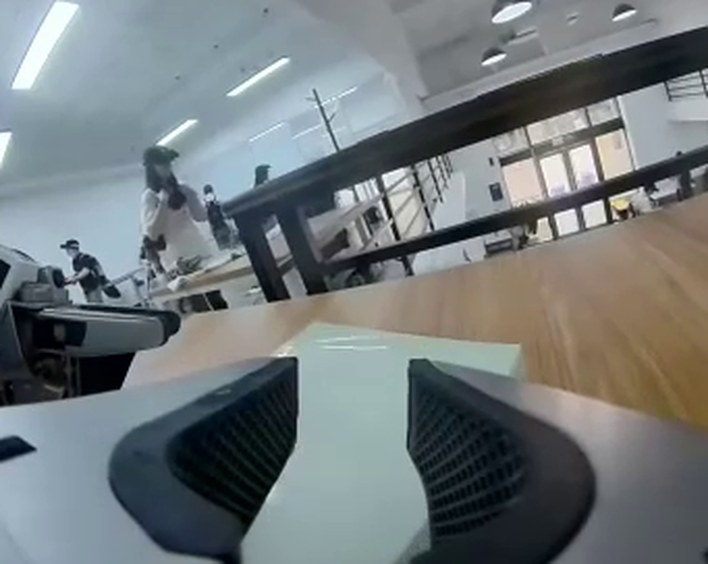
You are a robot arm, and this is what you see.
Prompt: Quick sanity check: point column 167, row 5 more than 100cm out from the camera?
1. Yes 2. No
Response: 1

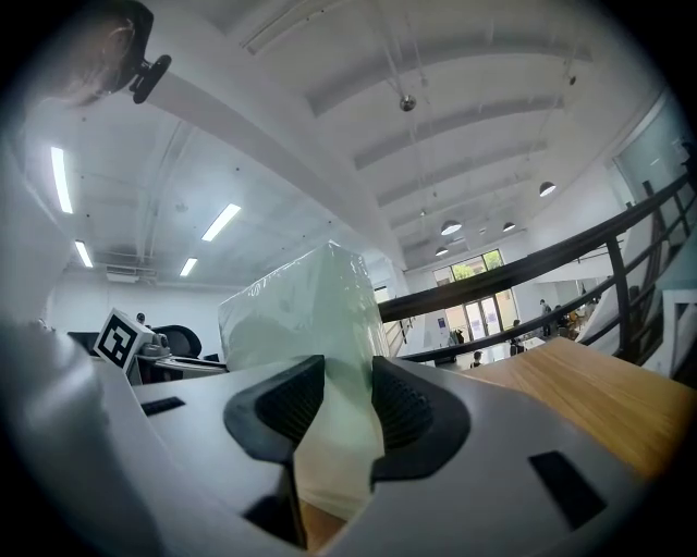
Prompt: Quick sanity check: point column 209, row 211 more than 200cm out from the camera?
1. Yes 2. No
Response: 1

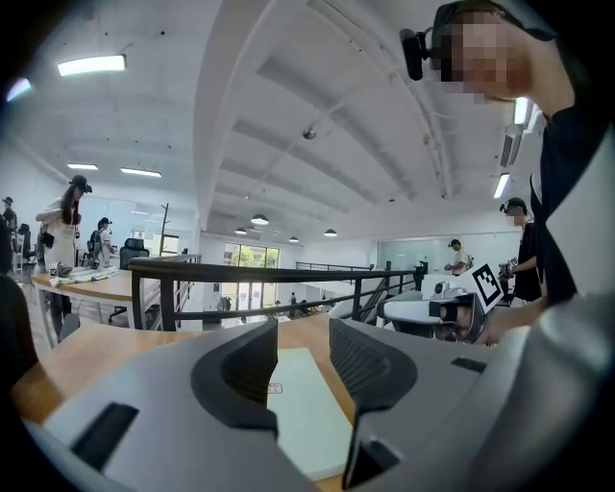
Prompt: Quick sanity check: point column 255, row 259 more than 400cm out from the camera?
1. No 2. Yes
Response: 2

